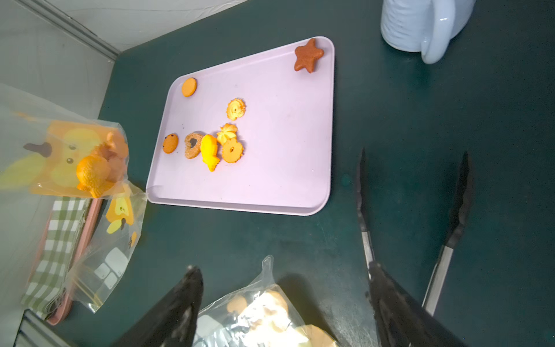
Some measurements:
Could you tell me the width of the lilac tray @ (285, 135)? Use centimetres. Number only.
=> 28.2
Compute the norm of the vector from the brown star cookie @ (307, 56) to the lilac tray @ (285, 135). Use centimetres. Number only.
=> 12.8
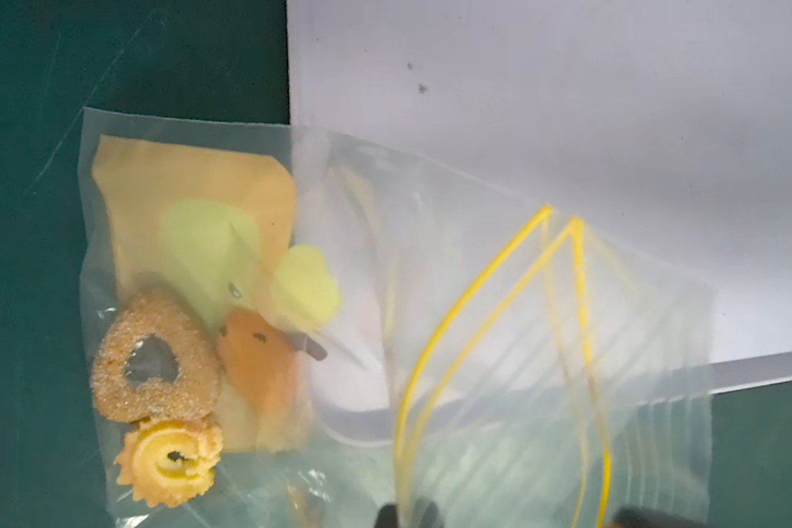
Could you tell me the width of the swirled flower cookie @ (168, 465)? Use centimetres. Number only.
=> 3.7
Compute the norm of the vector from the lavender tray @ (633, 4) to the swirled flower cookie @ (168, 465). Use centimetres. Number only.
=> 28.6
